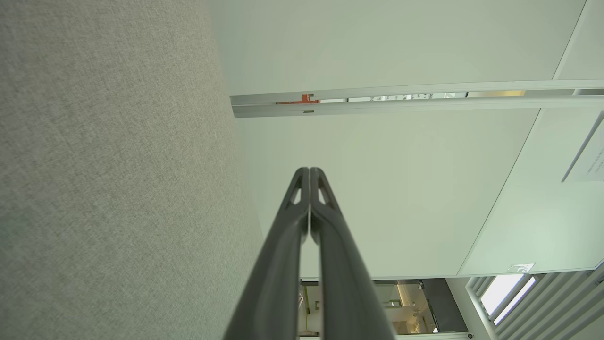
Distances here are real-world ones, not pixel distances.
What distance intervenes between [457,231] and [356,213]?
438 millimetres

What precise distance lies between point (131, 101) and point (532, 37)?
0.896 metres

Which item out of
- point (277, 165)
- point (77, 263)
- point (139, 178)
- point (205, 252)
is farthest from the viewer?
point (277, 165)

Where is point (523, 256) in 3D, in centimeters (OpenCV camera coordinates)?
(103.0, 46.5, 102.1)

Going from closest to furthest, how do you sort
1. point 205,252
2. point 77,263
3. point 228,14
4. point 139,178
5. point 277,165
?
1. point 77,263
2. point 139,178
3. point 205,252
4. point 228,14
5. point 277,165

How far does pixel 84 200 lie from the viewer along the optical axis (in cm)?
13.8

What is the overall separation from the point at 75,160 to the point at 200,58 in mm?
210

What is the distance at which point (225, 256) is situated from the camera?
0.328 meters

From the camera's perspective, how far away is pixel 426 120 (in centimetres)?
71.6

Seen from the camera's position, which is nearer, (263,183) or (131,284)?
(131,284)

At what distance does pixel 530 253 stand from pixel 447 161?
745mm

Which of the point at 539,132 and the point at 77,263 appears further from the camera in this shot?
the point at 539,132

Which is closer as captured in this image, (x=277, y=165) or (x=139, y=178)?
(x=139, y=178)

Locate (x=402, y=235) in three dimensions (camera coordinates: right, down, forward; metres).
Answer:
(0.426, 0.333, 0.974)

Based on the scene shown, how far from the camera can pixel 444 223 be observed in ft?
3.038

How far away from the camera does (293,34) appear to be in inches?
23.96

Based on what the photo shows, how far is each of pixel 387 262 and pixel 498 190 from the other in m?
0.558

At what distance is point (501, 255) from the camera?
1023 mm

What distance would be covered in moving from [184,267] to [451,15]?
76.9cm

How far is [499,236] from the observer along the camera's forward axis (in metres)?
0.959

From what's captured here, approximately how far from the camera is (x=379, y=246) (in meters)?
1.013

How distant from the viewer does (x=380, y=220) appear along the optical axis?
0.935 meters

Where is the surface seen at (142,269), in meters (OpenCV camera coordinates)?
(-0.133, 0.092, 0.181)
